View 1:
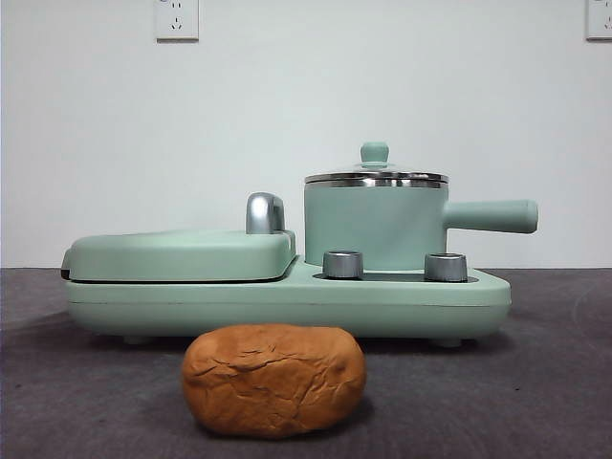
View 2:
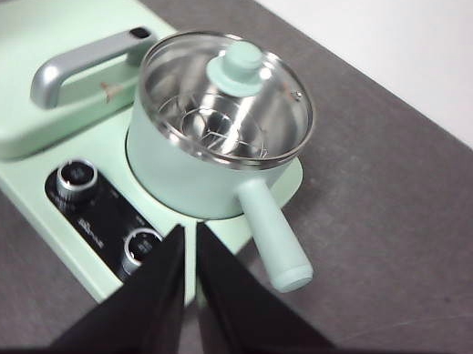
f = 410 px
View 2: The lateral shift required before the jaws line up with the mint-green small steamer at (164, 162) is 2.0 centimetres left.
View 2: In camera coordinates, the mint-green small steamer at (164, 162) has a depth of 33.2 centimetres.
